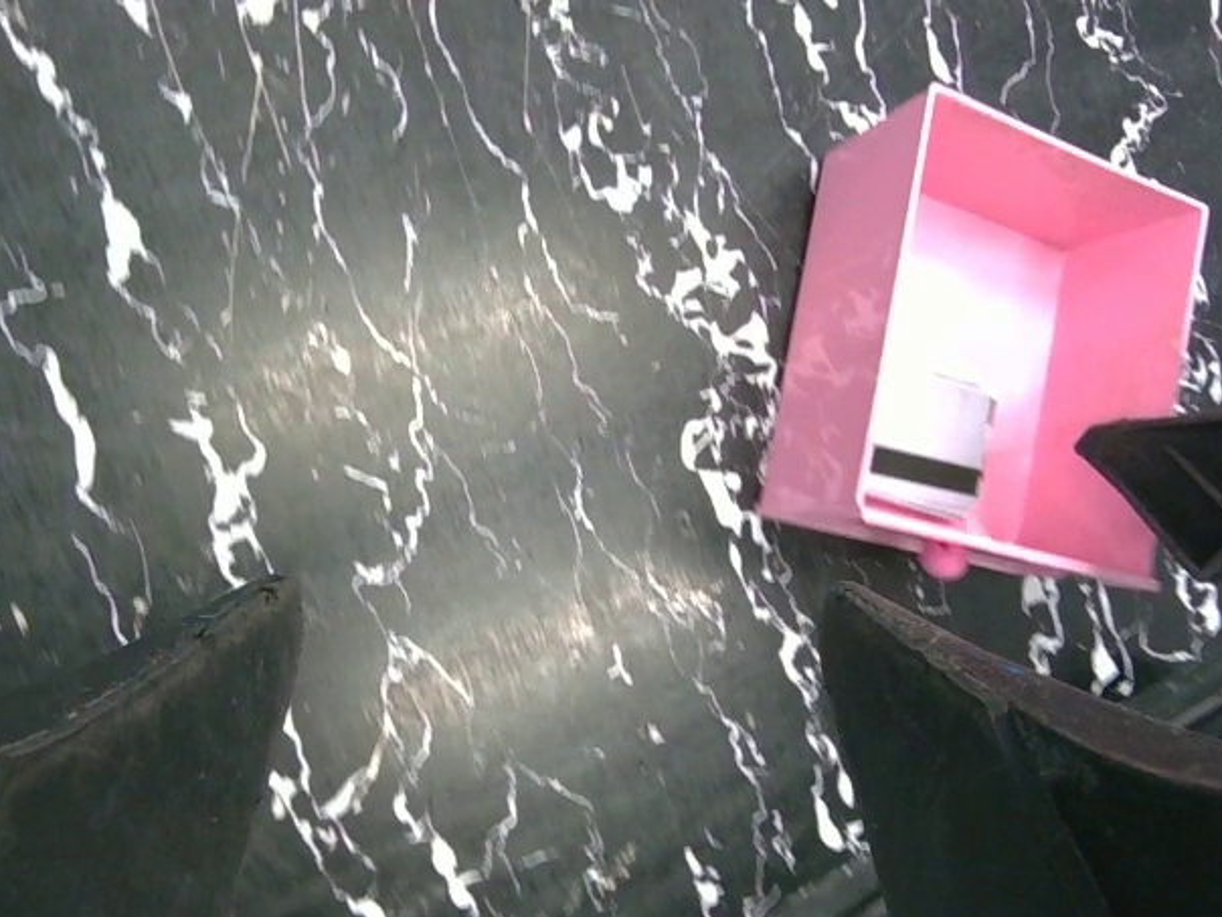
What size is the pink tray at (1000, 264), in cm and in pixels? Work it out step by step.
True span ≈ 18.3 cm
Edges: (951, 578), (1033, 128)
Apparent span = √((1033 − 951)² + (578 − 128)²) = 457 px
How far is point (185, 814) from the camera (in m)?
0.11
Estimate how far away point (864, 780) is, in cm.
12.9
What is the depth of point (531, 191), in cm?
35.0
